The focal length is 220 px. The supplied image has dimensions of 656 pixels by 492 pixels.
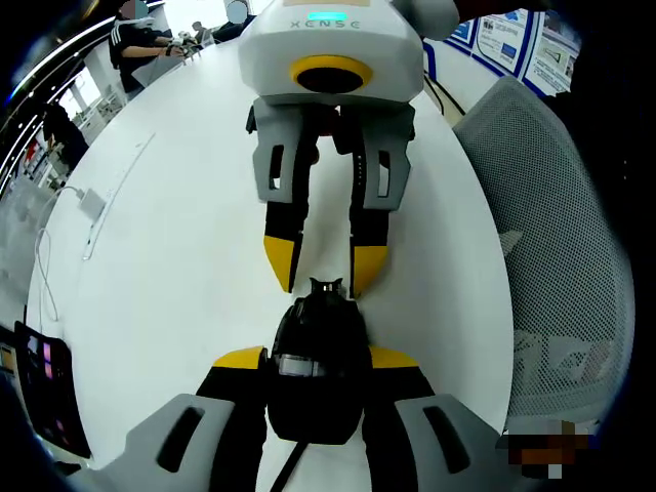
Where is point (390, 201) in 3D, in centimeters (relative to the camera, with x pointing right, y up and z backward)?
(4.1, 2.9, -12.4)

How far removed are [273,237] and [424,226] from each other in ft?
0.495

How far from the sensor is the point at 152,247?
20.1 cm

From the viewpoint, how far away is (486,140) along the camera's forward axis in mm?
216

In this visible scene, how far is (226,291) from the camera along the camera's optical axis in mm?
179

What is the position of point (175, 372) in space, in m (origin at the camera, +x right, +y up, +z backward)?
(-0.137, -0.116, -0.145)

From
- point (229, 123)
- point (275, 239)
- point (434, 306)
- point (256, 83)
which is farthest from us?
point (229, 123)

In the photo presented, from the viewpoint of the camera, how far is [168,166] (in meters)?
0.260

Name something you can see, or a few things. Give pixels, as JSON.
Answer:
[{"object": "grey mesh chair", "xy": [554, 257]}]

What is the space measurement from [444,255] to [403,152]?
12.5 centimetres

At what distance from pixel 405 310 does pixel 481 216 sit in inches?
6.06

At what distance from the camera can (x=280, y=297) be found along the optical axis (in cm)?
17.6

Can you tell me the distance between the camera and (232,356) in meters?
0.089

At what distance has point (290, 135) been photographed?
113 millimetres

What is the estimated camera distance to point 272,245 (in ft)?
0.472

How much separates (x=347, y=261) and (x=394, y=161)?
0.100 meters

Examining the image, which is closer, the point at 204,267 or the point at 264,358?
the point at 264,358

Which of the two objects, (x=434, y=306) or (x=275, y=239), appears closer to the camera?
(x=275, y=239)
